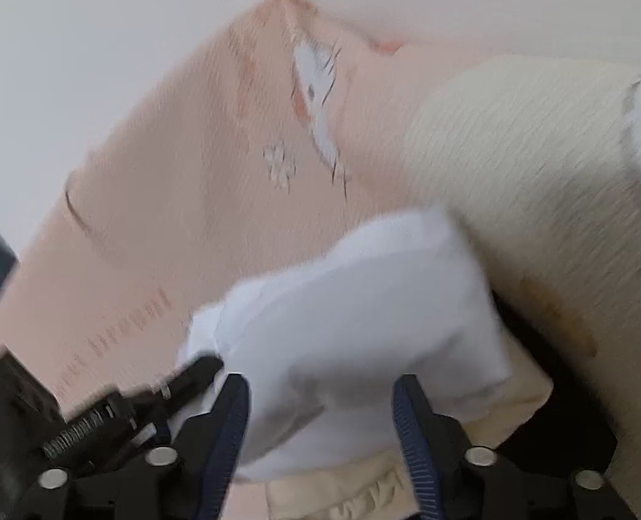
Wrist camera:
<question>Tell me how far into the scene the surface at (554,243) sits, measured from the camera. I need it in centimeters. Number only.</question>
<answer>14.5</answer>
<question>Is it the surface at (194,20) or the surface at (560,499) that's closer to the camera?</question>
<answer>surface at (560,499)</answer>
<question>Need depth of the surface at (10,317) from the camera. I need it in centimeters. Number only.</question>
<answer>47.9</answer>
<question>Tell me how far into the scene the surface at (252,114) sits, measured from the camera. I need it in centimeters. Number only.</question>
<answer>44.5</answer>
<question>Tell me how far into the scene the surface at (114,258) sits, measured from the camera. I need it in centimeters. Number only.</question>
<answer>48.2</answer>
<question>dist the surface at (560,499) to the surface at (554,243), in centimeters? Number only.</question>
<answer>11.7</answer>
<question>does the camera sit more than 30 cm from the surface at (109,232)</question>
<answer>Yes.</answer>
